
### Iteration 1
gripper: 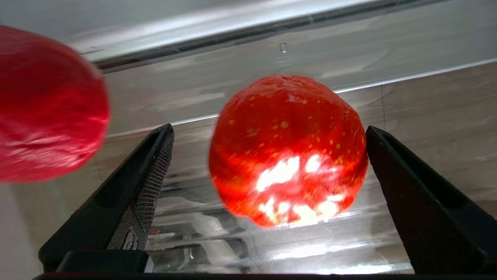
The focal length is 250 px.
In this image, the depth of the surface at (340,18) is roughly 22 cm.

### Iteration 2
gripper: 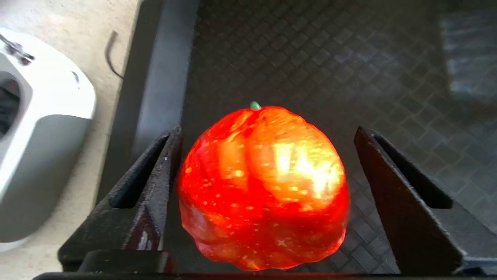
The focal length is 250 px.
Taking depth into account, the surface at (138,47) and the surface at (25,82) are 8 cm apart.

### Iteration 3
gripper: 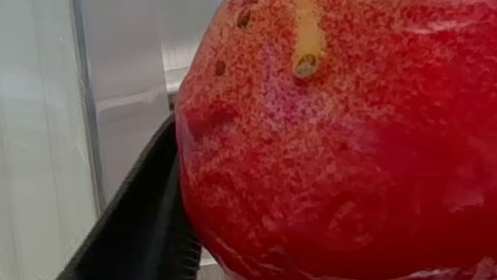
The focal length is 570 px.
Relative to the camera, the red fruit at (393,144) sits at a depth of 7 cm.
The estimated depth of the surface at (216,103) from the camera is 9 cm.
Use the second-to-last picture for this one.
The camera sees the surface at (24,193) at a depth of 19 cm.
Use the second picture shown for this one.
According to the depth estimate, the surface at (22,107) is 18 cm from the camera.
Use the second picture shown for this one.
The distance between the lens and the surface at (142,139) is 19 cm.
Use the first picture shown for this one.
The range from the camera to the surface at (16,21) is 18 cm.
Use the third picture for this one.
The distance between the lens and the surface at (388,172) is 7 cm.
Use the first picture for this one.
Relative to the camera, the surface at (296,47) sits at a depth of 22 cm.
